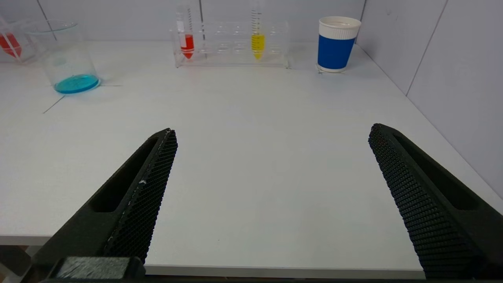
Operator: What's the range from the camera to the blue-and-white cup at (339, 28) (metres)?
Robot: 0.455 m
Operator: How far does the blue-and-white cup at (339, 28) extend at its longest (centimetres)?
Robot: 10.9 cm
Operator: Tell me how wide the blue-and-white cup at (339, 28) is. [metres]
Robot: 0.063 m
